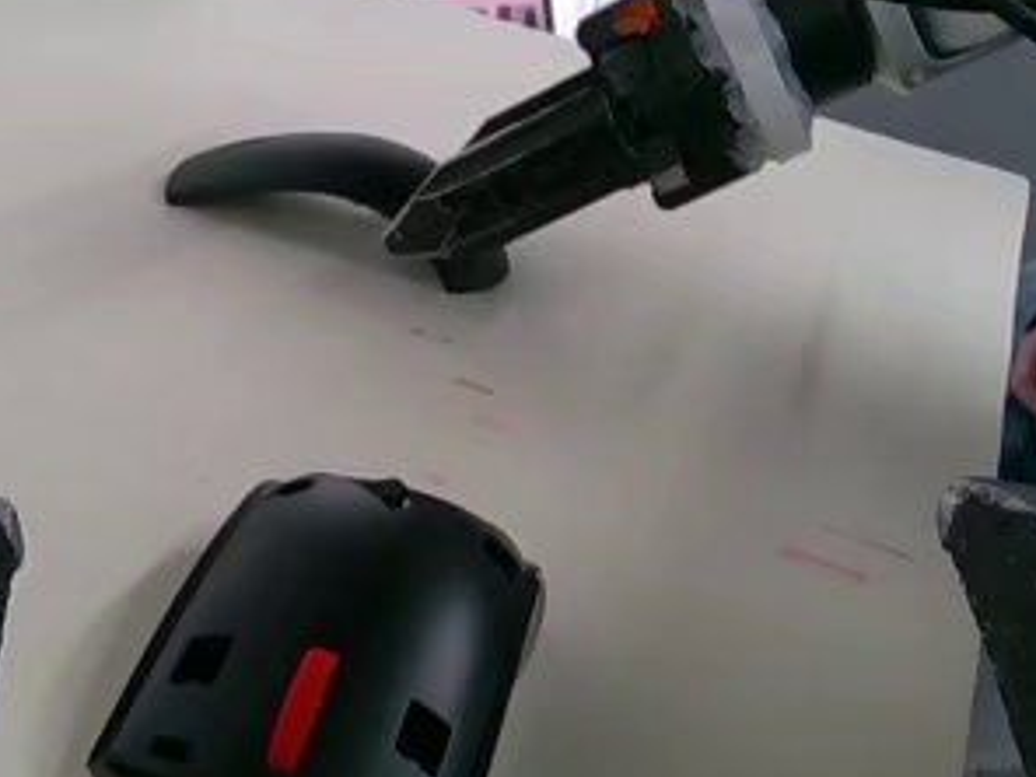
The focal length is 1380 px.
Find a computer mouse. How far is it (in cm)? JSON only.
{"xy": [309, 712], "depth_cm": 20.6}
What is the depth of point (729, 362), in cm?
41.7
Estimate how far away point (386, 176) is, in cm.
43.3
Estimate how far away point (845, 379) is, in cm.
42.2
